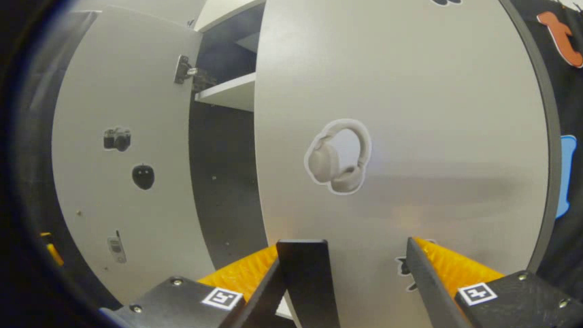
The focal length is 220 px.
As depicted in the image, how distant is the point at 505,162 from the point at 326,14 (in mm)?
204

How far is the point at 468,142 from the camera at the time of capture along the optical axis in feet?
0.367

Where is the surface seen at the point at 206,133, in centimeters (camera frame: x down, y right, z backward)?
(-6.3, -17.1, -40.7)

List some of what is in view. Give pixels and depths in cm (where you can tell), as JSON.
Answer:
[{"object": "headphone sticker", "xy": [338, 156]}, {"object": "black handle", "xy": [311, 289], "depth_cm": 12.8}]

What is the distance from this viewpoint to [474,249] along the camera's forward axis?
11.0 cm

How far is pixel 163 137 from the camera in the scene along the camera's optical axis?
311 mm

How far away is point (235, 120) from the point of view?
1.567ft

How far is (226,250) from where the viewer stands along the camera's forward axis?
0.424 m

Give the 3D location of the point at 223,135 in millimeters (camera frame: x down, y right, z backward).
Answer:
(-64, -147, -446)

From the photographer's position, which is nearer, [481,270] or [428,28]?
[481,270]

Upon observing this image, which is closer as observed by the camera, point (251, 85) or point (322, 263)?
point (322, 263)

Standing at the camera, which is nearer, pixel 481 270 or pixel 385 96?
pixel 481 270

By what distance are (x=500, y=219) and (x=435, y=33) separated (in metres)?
0.177

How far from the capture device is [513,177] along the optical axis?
0.097m

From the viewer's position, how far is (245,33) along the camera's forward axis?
1.252 feet

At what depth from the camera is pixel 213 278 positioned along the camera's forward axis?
101mm

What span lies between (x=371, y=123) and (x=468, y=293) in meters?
0.129

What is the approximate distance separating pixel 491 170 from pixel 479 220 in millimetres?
44
